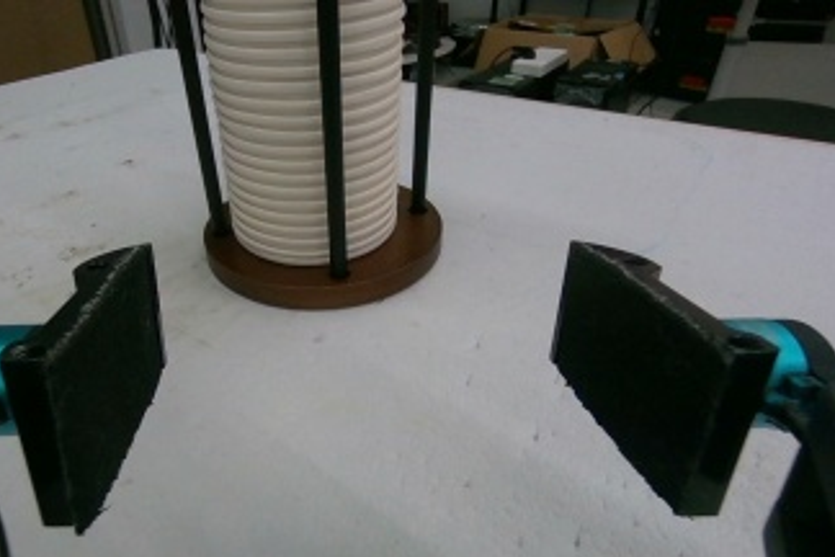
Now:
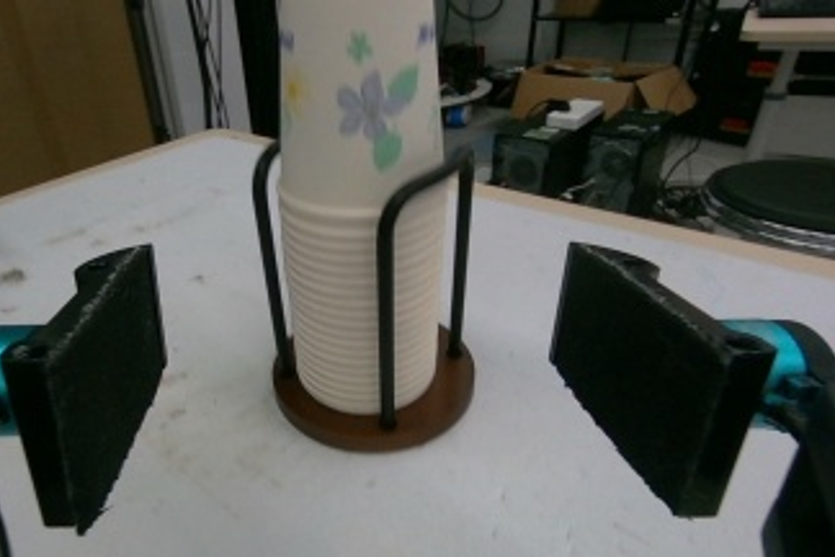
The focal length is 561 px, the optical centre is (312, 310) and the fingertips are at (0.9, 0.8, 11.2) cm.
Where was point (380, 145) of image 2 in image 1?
out of view
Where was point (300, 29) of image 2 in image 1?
out of view
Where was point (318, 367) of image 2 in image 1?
[257, 227]
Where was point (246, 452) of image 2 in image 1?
[170, 314]
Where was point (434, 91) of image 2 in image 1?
out of view
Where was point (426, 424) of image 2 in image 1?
[385, 274]
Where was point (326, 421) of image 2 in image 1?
[265, 276]
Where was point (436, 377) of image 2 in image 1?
[397, 231]
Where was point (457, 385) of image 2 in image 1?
[421, 238]
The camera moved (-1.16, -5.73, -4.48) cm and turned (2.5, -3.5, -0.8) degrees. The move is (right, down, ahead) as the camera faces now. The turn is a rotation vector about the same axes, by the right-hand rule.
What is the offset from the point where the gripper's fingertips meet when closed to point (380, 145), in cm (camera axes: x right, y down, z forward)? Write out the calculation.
In image 1: out of view, so can't triangulate
Depth by eye ≈ 19.7 cm
Right of the camera = (x − centre x) × depth / focal length = (380 − 312) × 19.7 / 561 = 2.4 cm
Down from the camera = (y − centre y) × depth / focal length = (145 − 310) × 19.7 / 561 = -5.8 cm
From the fingertips = (right, down, depth) − fingertips = (2.4, -5.8, 19.7) − (0.9, 0.8, 11.2) = (1.5, -6.6, 8.5) cm
Between the fingers? no
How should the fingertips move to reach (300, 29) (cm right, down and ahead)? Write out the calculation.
In image 1: out of view, so can't triangulate
Depth by eye ≈ 18.9 cm
Right of the camera = (x − centre x) × depth / focal length = (300 − 312) × 18.9 / 561 = -0.4 cm
Down from the camera = (y − centre y) × depth / focal length = (29 − 310) × 18.9 / 561 = -9.5 cm
From the fingertips = (right, down, depth) − fingertips = (-0.4, -9.5, 18.9) − (0.9, 0.8, 11.2) = (-1.3, -10.3, 7.7) cm
Between the fingers? no
